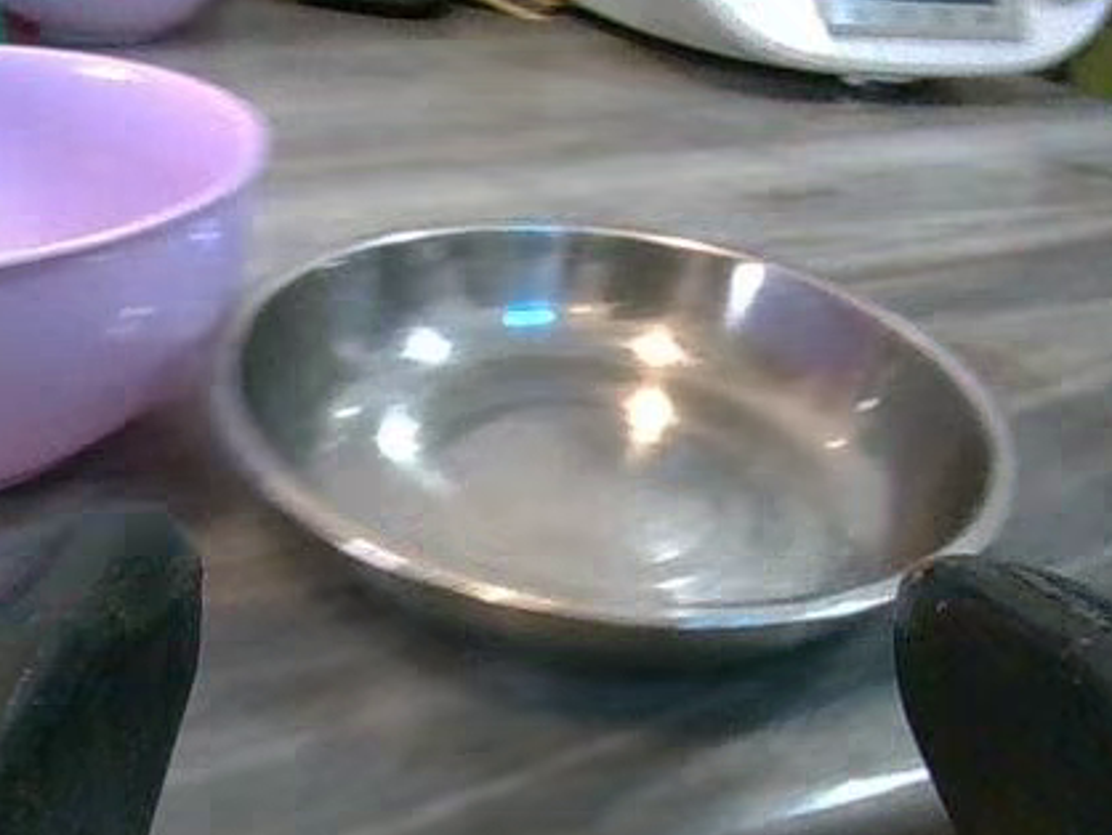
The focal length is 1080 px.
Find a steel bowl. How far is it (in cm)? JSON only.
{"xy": [613, 421], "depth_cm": 24.9}
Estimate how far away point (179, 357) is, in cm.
19.7
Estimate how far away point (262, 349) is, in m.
0.213
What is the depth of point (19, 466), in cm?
19.3
